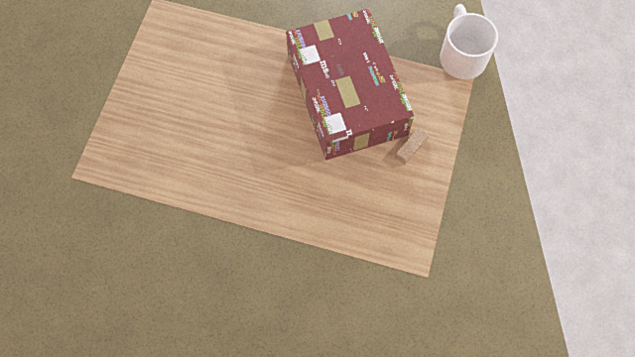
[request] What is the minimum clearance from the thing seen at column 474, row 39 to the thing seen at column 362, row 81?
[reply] Approximately 3.9 inches
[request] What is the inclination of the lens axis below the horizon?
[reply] Approximately 69°
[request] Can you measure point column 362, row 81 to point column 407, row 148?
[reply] Approximately 5.0 inches
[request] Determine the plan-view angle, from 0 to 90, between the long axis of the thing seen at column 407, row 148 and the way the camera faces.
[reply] Approximately 41°
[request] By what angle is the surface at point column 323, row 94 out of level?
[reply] Approximately 0°
